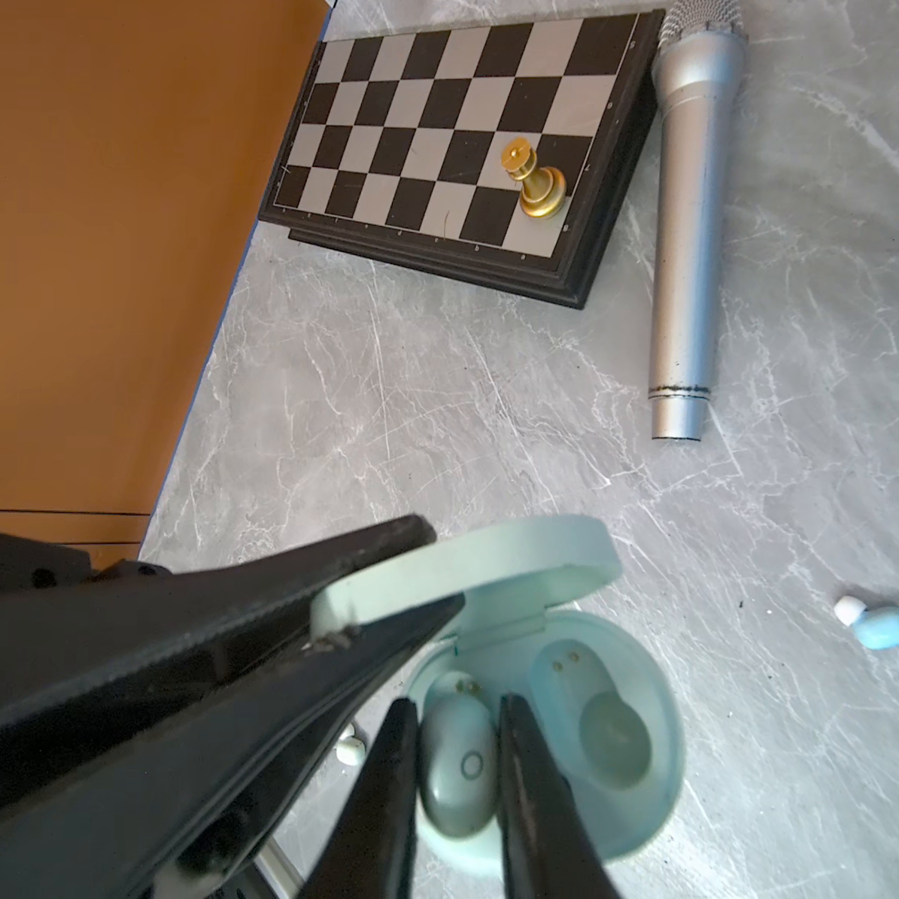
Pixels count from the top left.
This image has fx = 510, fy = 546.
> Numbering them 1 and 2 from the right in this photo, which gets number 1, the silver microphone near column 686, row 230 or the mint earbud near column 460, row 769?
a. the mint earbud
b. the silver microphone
b
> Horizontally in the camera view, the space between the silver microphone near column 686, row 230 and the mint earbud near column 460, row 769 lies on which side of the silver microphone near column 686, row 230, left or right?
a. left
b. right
a
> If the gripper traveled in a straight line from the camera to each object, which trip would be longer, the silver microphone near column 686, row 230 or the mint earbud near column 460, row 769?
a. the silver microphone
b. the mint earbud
a
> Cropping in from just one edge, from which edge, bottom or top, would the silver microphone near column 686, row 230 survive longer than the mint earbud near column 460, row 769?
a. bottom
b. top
a
